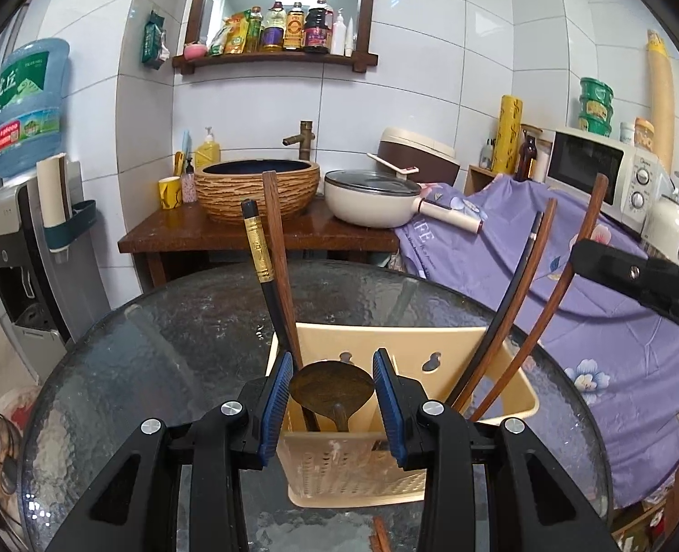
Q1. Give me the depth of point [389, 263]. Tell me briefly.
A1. Close to 75.6 cm.

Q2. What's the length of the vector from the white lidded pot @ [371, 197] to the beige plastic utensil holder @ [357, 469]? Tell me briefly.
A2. 63.6 cm or so.

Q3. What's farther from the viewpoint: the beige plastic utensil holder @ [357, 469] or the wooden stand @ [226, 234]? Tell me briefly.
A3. Looks like the wooden stand.

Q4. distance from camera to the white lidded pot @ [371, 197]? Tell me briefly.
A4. About 67.9 cm.

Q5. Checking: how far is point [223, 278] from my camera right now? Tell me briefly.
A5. Somewhere near 48.3 cm.

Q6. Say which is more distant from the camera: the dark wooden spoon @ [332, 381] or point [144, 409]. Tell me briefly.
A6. Point [144, 409] lies farther out.

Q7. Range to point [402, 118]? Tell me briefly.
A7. I'd say 98.6 cm.

